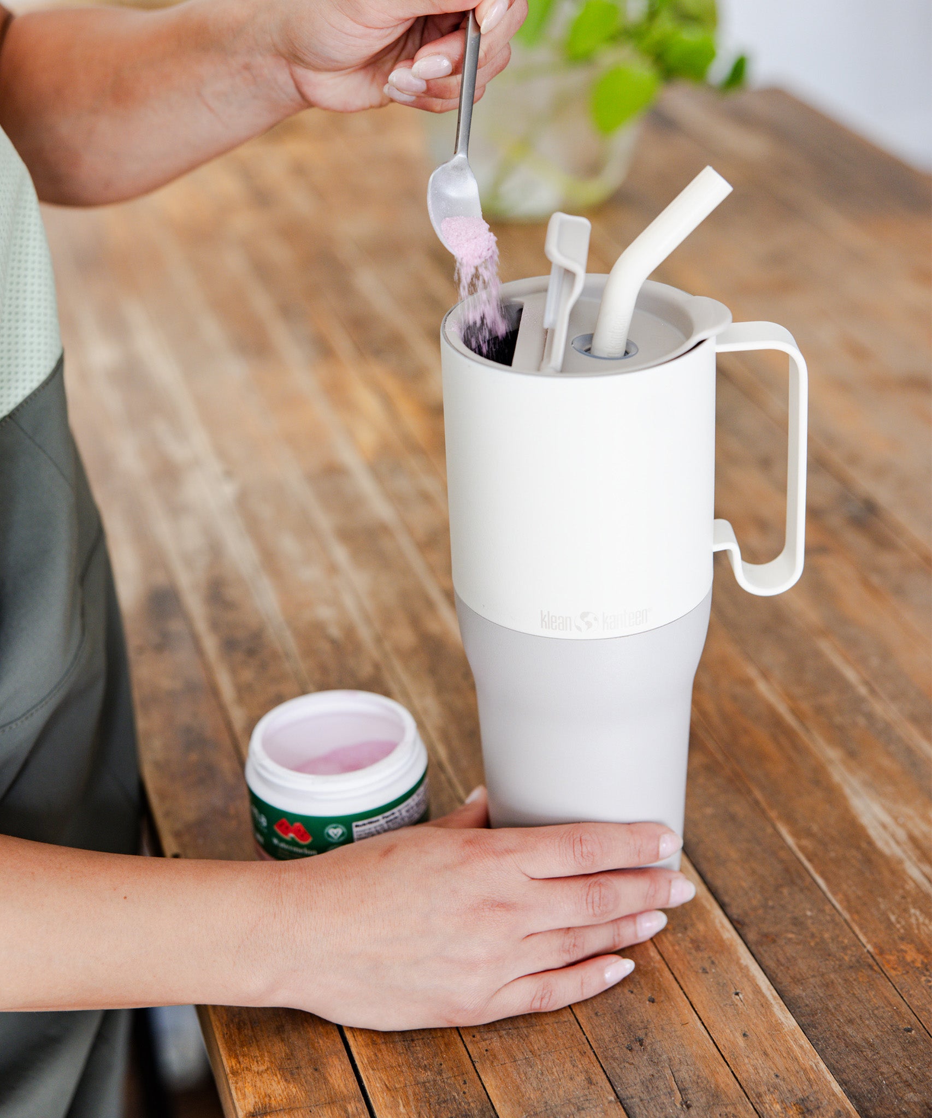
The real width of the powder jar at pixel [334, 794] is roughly 3.0 in.
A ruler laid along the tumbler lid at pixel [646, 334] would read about 4.2 in.
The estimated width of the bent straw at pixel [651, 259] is 0.5 in.
